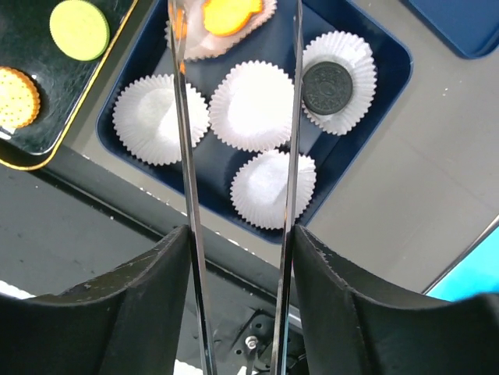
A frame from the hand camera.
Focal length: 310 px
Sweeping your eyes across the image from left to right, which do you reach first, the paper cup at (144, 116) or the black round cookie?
The paper cup.
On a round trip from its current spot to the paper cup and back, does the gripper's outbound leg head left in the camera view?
Yes.
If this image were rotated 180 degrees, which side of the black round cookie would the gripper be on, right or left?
Right.
